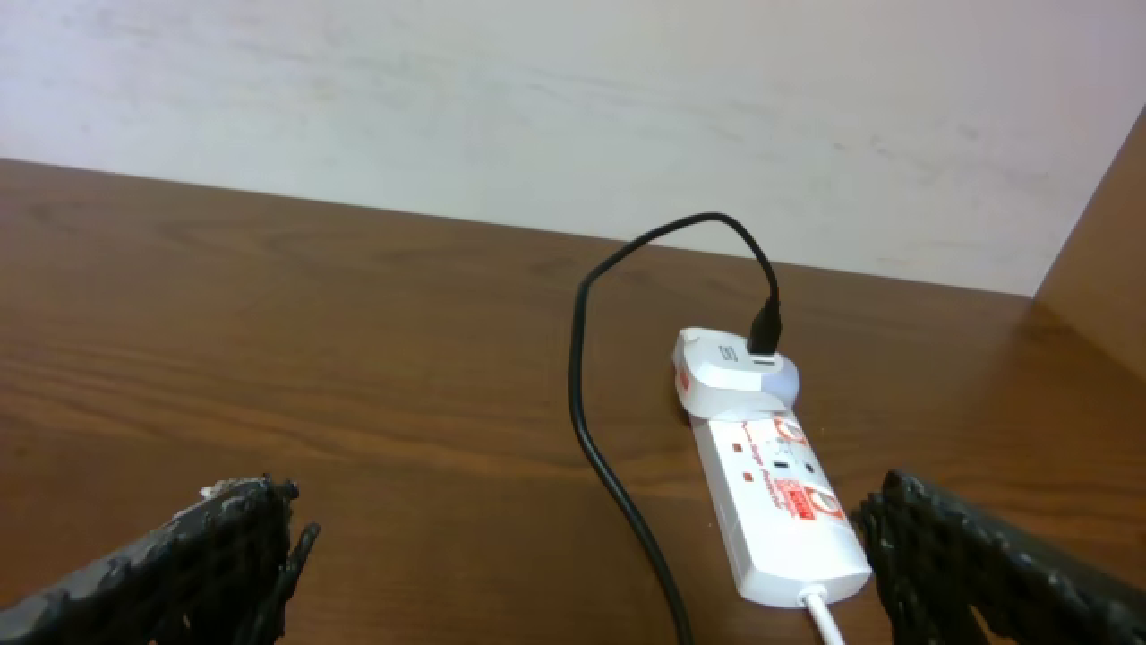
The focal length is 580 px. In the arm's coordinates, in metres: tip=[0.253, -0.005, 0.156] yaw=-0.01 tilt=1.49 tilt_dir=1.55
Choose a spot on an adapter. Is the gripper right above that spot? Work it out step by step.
Adapter: at (724, 368)
Spot straight below the gripper: below the picture
Gap right in the picture ~ 0.102 m
Gap up in the picture ~ 0.217 m
Picture right, in the arm's axes = (cos(yaw), sin(yaw)) = (cos(-0.01), sin(-0.01)) = (1.000, -0.010)
Picture up, in the arm's axes = (-sin(yaw), cos(yaw)) = (0.010, 1.000)
Move = gap right * picture right + gap up * picture up = 0.102 * (1.000, -0.010) + 0.217 * (0.010, 1.000) = (0.104, 0.216) m
New position = tip + move = (0.253, -0.005) + (0.104, 0.216) = (0.357, 0.211) m
Distance to move = sqrt(0.104**2 + 0.216**2) = 0.240 m
Lined up (within 0.02 m)? 0.240 >= 0.02, so no
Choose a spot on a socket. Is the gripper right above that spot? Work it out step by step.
Socket: at (772, 504)
Spot straight below the gripper: below the picture
Gap right in the picture ~ 0.117 m
Gap up in the picture ~ 0.141 m
Picture right, in the arm's axes = (cos(yaw), sin(yaw)) = (cos(-0.01), sin(-0.01)) = (1.000, -0.010)
Picture up, in the arm's axes = (-sin(yaw), cos(yaw)) = (0.010, 1.000)
Move = gap right * picture right + gap up * picture up = 0.117 * (1.000, -0.010) + 0.141 * (0.010, 1.000) = (0.118, 0.140) m
New position = tip + move = (0.253, -0.005) + (0.118, 0.140) = (0.371, 0.135) m
Distance to move = sqrt(0.118**2 + 0.140**2) = 0.183 m
Lined up (within 0.02 m)? 0.183 >= 0.02, so no
